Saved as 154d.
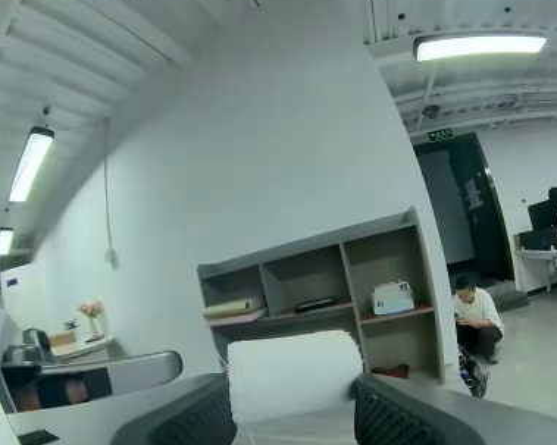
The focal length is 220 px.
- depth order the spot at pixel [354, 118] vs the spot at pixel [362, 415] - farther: The spot at pixel [354, 118].
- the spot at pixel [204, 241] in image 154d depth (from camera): 103.5 cm.
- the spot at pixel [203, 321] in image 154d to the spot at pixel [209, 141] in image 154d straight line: 89.0 cm.
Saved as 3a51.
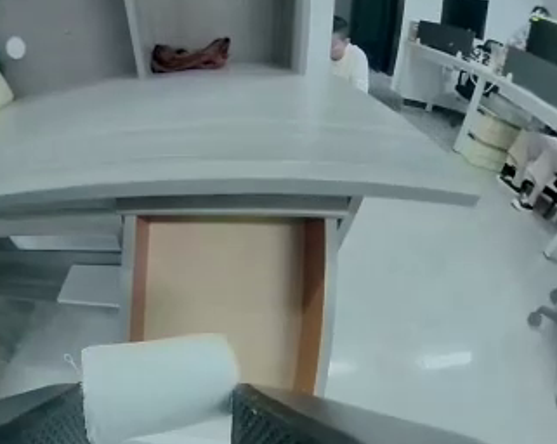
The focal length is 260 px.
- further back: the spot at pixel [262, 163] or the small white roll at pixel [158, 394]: The spot at pixel [262, 163].
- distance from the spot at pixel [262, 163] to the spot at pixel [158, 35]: 43.3 cm.
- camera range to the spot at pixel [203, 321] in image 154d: 99.1 cm.
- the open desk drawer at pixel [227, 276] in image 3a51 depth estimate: 24.9 cm.
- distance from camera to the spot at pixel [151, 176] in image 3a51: 13.1 cm.
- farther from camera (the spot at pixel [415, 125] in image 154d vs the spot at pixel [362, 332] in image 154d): The spot at pixel [415, 125] in image 154d.
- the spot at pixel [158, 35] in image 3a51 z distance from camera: 39.2 cm.
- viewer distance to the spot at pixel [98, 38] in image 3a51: 35.8 cm.
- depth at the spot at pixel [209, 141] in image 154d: 110.1 cm.
